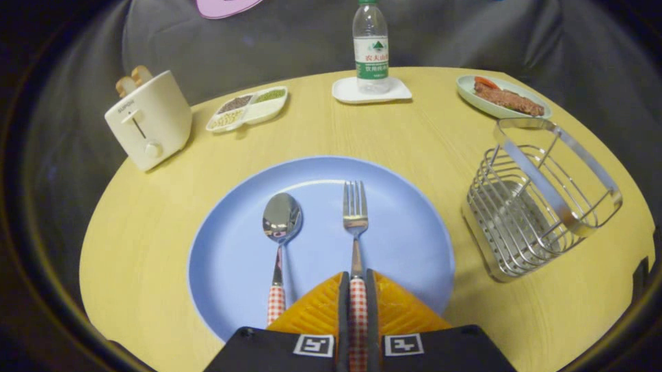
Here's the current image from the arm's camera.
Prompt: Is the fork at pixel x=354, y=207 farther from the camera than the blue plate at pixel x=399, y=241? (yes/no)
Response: yes

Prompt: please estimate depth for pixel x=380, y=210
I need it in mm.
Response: 186 mm

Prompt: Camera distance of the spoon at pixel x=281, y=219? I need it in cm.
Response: 18.6 cm

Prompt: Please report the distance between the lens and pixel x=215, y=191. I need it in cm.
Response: 25.5 cm

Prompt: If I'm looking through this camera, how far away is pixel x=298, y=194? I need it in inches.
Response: 8.4 in

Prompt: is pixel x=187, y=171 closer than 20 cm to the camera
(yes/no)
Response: no

